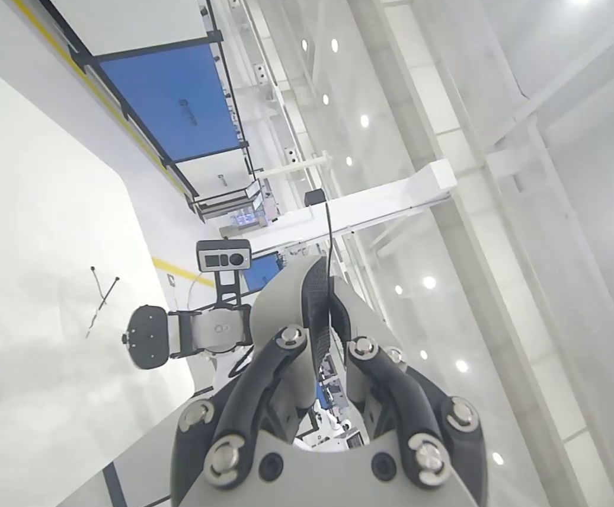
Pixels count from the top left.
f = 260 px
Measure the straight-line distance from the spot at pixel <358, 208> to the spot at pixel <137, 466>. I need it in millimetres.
2701 mm
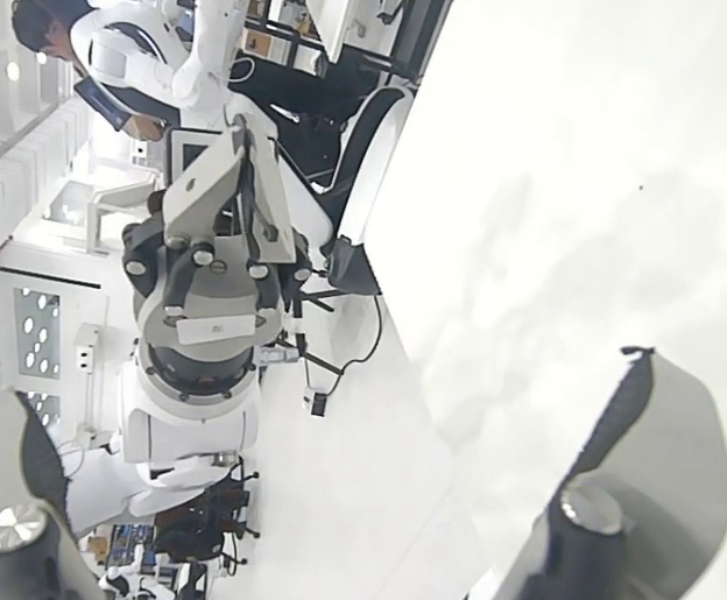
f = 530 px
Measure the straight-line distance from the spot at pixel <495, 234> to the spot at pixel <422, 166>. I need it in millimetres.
172 mm
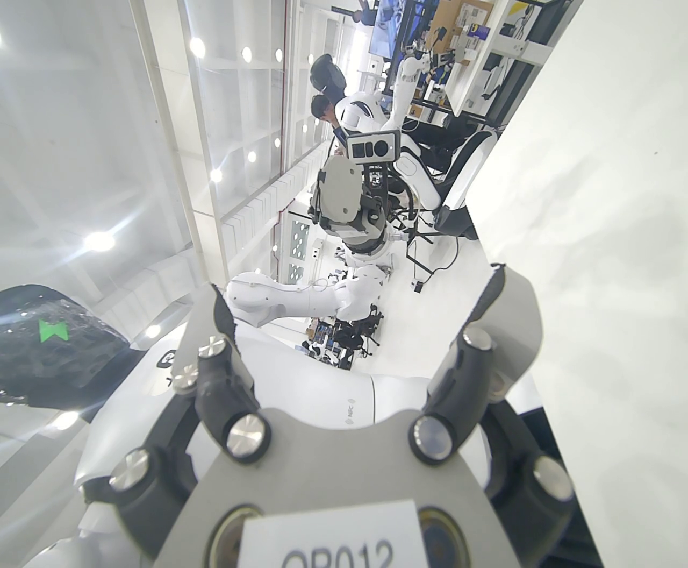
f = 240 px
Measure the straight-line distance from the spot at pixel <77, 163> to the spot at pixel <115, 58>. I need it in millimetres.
1088 mm
